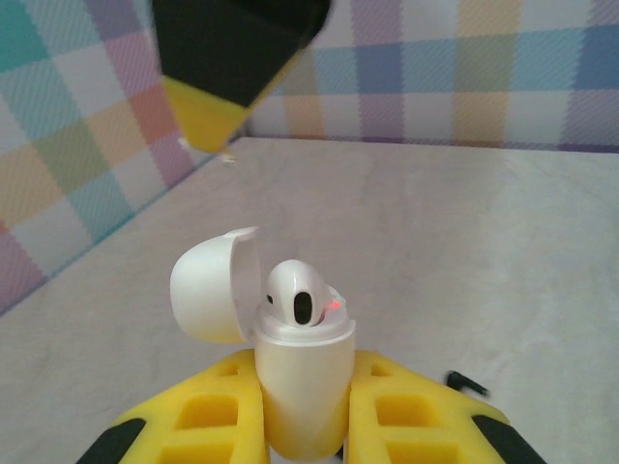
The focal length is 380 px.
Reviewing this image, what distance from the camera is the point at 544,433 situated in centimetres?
27.2

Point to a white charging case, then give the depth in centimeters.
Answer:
(303, 406), 6.9 centimeters

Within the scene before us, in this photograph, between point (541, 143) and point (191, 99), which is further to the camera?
point (541, 143)

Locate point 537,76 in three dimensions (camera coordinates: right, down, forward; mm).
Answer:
(368, -247, 592)

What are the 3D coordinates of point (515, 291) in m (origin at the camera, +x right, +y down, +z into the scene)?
(0.214, 0.059, 0.380)

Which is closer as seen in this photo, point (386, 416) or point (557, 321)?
point (386, 416)

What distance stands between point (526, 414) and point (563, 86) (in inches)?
20.80

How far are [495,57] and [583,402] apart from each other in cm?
52.8

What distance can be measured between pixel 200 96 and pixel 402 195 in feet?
1.484

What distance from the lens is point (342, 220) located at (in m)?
0.530

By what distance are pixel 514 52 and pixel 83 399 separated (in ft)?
2.414

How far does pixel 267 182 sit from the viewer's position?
26.17 inches

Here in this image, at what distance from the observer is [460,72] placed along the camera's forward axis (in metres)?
0.639

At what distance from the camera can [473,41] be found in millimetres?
605

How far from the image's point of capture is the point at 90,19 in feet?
1.876

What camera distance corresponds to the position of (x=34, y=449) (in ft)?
1.083

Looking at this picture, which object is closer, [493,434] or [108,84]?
[493,434]

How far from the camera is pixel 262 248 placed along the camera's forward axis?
51.0 cm
